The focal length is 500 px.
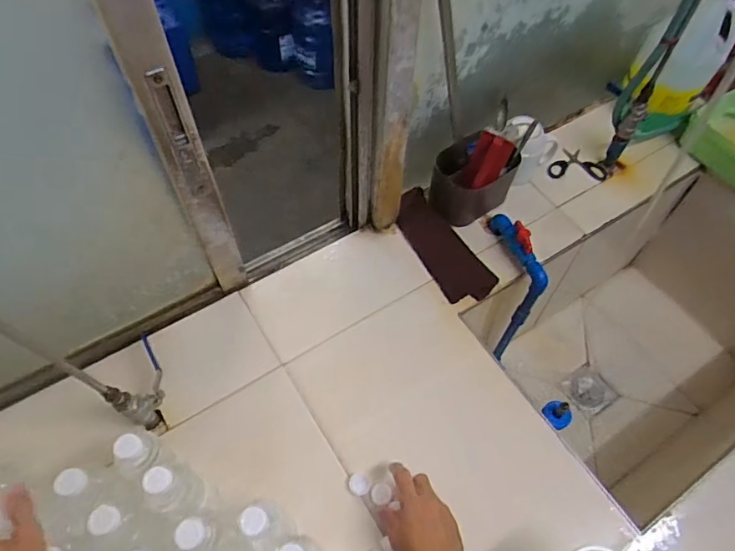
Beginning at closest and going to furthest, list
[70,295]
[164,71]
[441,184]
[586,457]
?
[164,71], [70,295], [441,184], [586,457]

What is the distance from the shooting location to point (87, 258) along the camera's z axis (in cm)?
67.1

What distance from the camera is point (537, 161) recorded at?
101.0cm

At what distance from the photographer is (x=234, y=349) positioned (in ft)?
2.598

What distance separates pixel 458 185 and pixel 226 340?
0.478m

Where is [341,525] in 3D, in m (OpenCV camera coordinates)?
(-0.035, 0.334, 0.668)

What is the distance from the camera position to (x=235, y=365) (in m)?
0.785

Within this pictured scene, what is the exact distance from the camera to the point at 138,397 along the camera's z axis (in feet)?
2.228

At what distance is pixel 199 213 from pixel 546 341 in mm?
908

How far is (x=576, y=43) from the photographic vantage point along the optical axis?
3.009 feet

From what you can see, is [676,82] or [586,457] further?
[586,457]

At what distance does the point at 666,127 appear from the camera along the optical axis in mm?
1036

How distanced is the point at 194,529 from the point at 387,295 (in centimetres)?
50.0

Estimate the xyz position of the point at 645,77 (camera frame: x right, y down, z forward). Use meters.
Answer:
(0.491, -0.350, 0.883)

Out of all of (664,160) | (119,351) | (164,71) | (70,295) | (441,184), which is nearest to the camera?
(164,71)

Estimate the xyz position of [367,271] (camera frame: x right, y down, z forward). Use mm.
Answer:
(1, -7, 908)

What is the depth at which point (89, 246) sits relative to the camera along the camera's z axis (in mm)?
664

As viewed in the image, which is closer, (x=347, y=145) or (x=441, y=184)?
(x=347, y=145)

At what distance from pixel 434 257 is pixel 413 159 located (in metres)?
0.194

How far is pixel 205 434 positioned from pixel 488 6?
2.485 ft

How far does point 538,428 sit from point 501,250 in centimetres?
31.7

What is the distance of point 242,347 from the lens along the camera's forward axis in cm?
79.4

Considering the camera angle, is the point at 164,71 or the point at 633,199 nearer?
the point at 164,71
